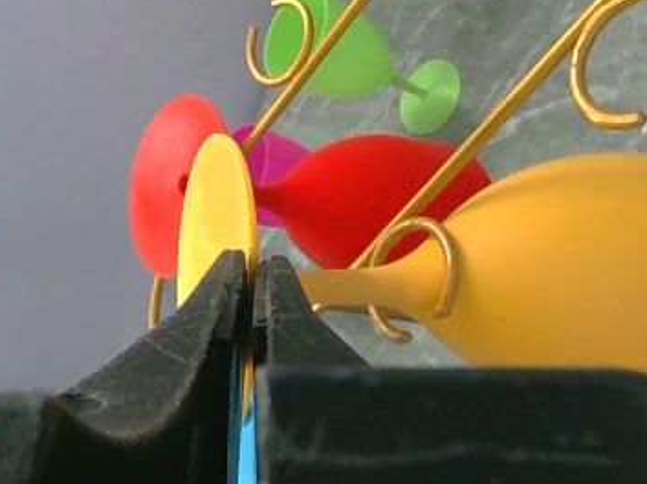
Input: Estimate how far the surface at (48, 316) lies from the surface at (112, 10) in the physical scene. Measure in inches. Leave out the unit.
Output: 15.7
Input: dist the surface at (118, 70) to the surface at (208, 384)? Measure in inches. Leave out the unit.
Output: 32.4
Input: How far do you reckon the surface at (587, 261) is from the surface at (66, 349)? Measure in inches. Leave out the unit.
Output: 34.9
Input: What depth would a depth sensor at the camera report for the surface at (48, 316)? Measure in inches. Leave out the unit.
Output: 36.4
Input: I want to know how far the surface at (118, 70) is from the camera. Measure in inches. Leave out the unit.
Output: 33.1
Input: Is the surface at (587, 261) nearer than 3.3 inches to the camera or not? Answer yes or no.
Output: No.
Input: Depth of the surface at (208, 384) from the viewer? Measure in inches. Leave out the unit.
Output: 3.3
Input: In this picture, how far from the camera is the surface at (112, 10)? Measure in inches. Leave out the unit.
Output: 31.8
